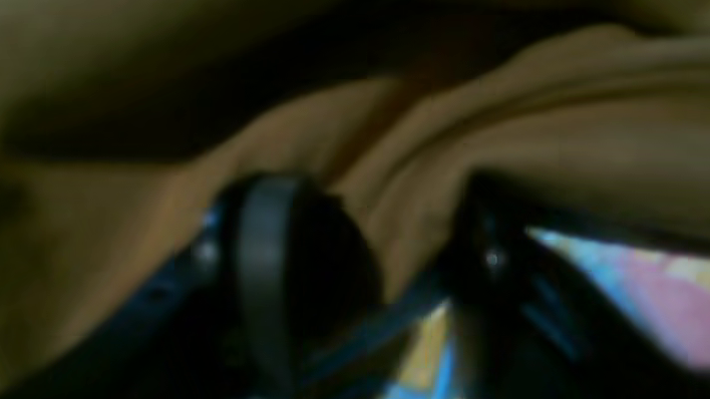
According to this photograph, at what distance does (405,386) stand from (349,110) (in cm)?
5.4

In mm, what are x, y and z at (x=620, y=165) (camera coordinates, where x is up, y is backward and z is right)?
(5, -87, 42)

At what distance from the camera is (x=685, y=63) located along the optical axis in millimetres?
89

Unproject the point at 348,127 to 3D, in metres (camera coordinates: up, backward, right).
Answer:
(0.014, -0.108, -0.001)

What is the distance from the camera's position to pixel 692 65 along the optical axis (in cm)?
8.8

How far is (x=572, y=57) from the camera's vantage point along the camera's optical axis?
9.6 cm

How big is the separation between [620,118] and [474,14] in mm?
34

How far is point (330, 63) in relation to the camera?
11.3 cm

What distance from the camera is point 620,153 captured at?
8.7 centimetres

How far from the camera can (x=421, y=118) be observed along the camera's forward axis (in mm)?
102

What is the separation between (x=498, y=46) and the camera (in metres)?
0.103

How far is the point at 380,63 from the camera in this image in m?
0.109

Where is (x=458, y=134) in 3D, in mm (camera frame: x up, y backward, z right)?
(11, -98, 18)

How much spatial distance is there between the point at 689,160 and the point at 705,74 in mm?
15

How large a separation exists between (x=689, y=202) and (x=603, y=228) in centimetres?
1.3

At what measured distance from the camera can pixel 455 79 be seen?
0.104 metres
